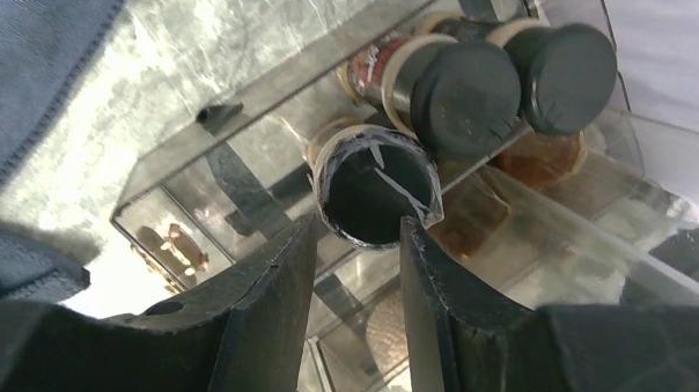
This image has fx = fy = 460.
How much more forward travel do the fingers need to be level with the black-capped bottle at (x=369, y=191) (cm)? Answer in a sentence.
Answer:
For the fingertips to be even with the black-capped bottle at (x=369, y=191), the arm must advance 1.3 centimetres.
